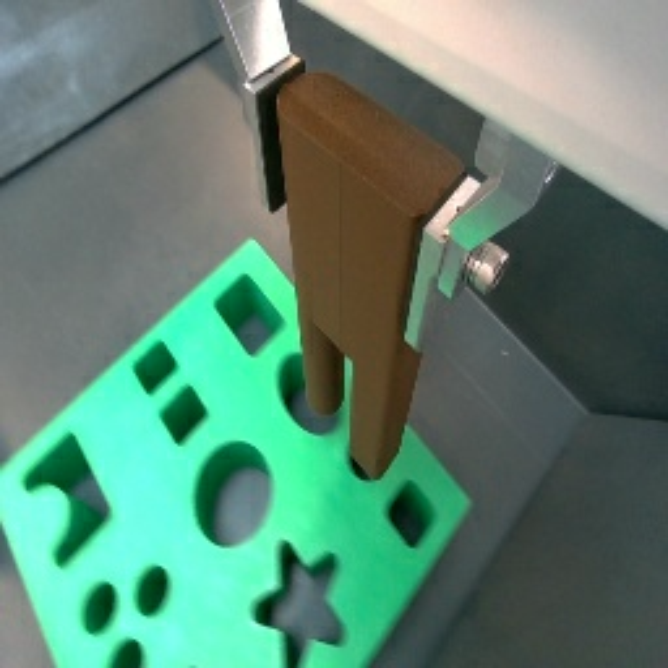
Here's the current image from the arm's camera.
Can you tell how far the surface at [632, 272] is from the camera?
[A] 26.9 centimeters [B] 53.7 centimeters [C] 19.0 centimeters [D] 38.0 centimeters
A
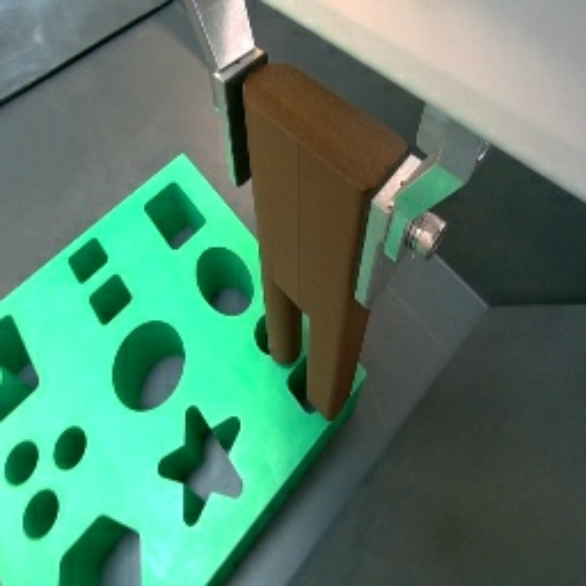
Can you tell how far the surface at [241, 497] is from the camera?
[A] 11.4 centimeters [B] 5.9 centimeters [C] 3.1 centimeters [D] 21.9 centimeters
D
